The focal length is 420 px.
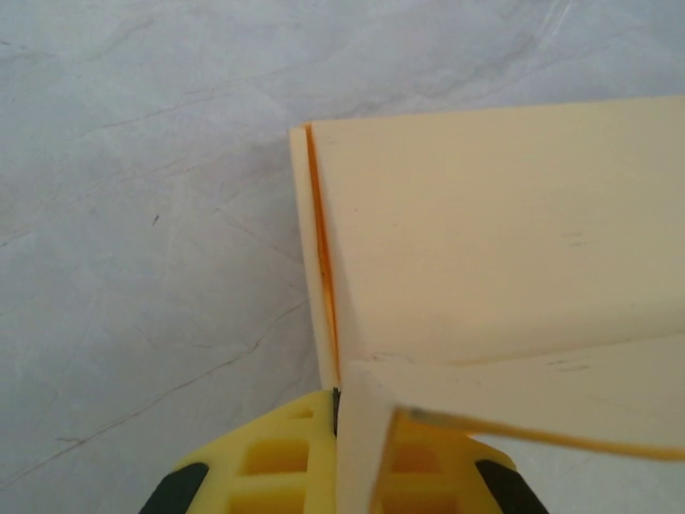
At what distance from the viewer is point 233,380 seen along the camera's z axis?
0.141m

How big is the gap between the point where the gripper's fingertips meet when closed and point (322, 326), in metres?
0.038

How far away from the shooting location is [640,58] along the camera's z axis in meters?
0.247

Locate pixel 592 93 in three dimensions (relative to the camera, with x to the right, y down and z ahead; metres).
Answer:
(0.140, -0.090, 0.228)

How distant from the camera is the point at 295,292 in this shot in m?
0.157

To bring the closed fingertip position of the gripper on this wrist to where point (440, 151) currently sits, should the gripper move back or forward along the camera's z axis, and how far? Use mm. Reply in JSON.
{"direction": "forward", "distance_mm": 25}

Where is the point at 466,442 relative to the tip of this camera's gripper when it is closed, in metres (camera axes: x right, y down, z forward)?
(0.020, -0.006, -0.026)

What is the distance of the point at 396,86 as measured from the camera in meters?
0.214

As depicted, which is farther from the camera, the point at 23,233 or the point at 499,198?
the point at 23,233

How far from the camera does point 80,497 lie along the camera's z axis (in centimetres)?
12.2

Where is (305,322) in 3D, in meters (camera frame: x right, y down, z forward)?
(-0.011, 0.023, 0.152)

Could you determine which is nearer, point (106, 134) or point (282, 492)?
point (282, 492)

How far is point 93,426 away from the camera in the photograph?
0.427ft

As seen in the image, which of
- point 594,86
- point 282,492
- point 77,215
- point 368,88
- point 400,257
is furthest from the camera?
point 594,86

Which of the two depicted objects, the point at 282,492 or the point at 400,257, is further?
the point at 400,257

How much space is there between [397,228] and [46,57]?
0.666 feet

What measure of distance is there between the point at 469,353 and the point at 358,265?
29mm

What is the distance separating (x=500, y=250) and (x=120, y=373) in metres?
0.124

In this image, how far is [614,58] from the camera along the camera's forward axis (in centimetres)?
24.4

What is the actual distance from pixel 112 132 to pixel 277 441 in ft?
0.549

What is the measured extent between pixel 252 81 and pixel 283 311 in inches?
4.68

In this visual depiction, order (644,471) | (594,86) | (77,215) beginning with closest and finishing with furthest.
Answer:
(644,471) < (77,215) < (594,86)

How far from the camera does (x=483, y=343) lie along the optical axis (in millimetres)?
76

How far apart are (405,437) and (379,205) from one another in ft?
0.180

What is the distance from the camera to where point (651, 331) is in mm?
77

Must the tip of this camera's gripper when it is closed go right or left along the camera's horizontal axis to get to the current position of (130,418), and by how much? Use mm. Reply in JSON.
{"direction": "left", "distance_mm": 66}

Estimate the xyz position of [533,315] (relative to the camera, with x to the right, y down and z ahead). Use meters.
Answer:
(0.037, 0.011, 0.079)
